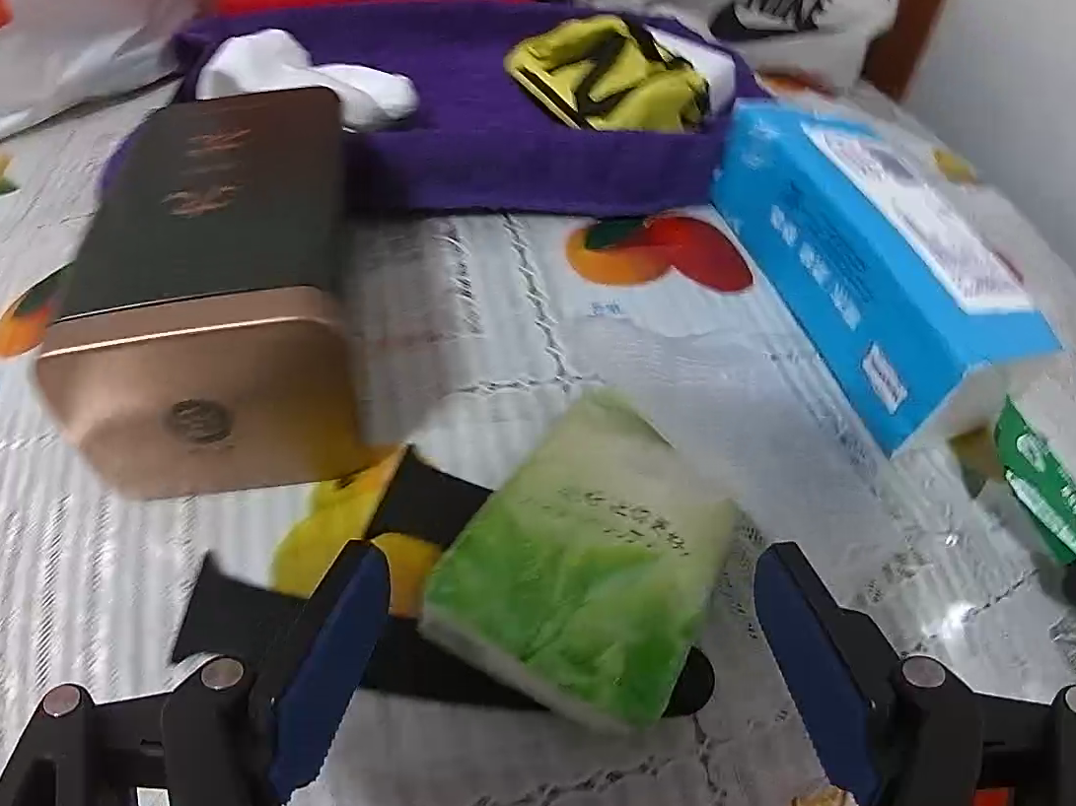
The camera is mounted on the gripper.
Query: For a two-finger grasp, how wide is the green tissue pack at (579,581)? No need to be exact.
Result: About 5 centimeters
Query: Find the distance between the purple towel at (480,146) and the camera. No need to be exact.
Result: About 22 centimeters
